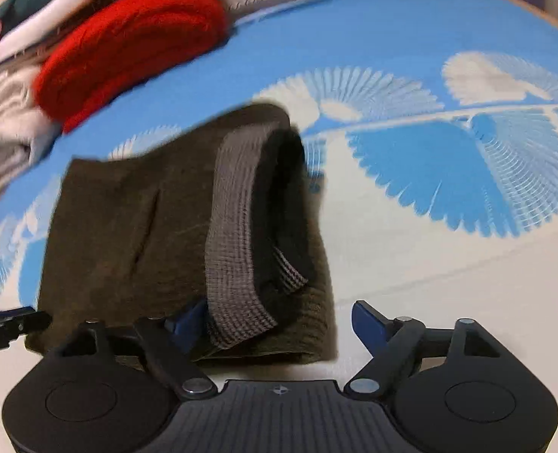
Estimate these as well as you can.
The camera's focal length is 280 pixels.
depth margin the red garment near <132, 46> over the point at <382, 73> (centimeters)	18.9
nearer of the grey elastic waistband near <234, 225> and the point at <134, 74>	grey elastic waistband near <234, 225>
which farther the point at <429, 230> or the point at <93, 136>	point at <93, 136>
